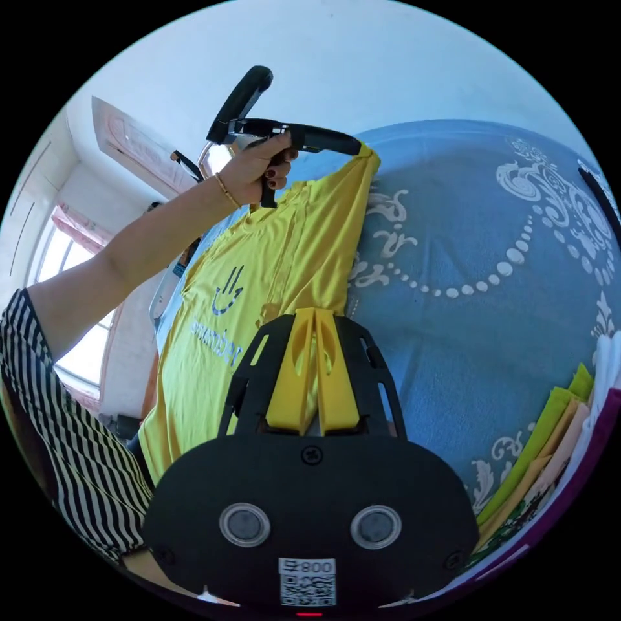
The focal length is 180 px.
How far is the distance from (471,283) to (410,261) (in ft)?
0.276

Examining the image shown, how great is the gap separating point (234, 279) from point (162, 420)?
57.3cm

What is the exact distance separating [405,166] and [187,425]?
0.824 meters

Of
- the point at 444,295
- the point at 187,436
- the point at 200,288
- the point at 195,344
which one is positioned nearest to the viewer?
the point at 444,295

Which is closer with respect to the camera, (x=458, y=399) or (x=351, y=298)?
(x=458, y=399)

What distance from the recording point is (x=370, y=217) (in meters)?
0.290

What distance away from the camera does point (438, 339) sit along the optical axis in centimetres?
16.2

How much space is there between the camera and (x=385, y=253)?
244mm

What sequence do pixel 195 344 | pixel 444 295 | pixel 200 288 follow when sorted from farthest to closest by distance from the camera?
pixel 200 288 > pixel 195 344 > pixel 444 295

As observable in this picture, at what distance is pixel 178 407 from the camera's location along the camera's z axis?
0.426 m

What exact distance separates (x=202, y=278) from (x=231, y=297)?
364 mm

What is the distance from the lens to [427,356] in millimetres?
162

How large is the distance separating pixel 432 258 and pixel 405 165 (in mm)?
276

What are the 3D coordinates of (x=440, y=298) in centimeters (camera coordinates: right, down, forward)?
(14.4, -2.0, 17.5)

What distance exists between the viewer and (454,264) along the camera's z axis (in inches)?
6.95

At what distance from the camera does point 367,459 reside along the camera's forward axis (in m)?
0.043

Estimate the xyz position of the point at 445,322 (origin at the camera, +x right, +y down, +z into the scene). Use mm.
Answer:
(140, 6, 163)

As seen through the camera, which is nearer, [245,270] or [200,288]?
[245,270]

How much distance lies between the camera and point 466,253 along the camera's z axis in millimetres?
170

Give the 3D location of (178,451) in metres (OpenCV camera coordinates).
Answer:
(-0.381, 0.381, 0.341)

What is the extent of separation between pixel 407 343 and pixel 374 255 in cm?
14.0

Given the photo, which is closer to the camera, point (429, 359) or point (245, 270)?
point (429, 359)

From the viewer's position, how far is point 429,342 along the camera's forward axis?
16.7 centimetres
